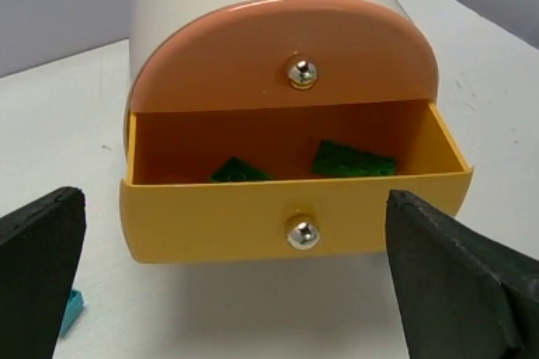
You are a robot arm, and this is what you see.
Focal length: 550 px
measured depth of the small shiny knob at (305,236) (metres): 0.35
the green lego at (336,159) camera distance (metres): 0.44
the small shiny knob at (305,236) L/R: right
